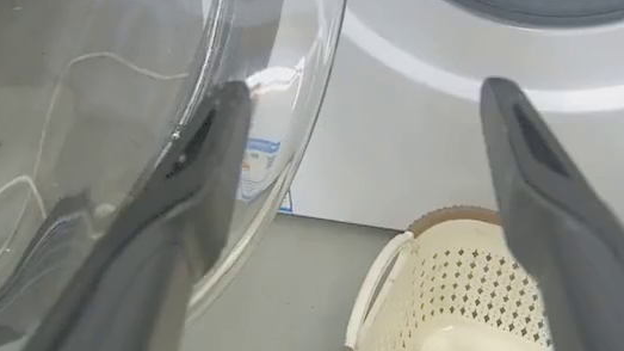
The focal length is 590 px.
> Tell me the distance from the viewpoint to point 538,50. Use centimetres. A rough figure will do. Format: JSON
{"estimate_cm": 49}
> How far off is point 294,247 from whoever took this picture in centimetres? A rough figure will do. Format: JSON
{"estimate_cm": 72}
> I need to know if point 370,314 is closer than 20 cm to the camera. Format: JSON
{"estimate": false}
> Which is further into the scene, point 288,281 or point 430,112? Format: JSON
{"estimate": "point 288,281"}
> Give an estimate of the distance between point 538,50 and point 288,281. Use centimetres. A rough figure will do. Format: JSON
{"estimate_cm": 38}
